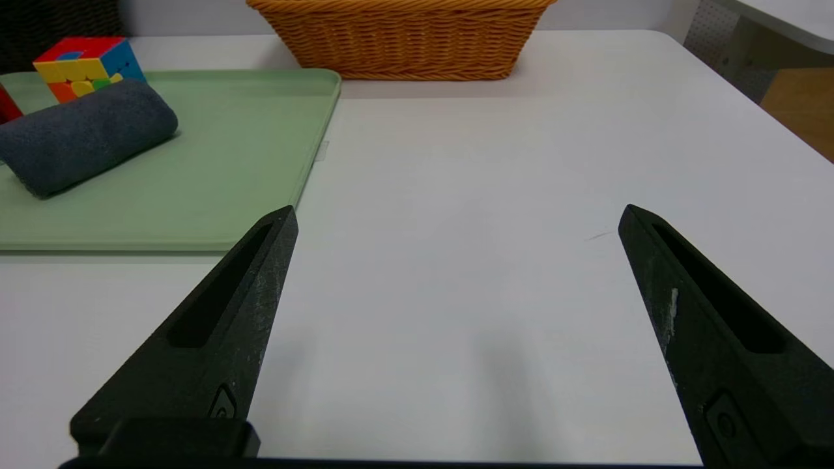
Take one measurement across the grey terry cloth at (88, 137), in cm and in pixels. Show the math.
Actual size ~ 5.4 cm
Opposite edges: (72, 101), (103, 171)
Apparent size = sqrt((103 - 72)**2 + (171 - 101)**2) = 77 px
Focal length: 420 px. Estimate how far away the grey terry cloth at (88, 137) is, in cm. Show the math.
Distance from the camera = focal length * actual size / apparent size = 420 * 5.4 / 77 = 29.5 cm
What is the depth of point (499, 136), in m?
0.356
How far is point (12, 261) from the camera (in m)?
0.262
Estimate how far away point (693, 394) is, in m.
0.081
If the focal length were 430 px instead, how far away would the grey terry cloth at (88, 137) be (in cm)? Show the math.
Distance from the camera = focal length * actual size / apparent size = 430 * 5.4 / 77 = 30.2 cm
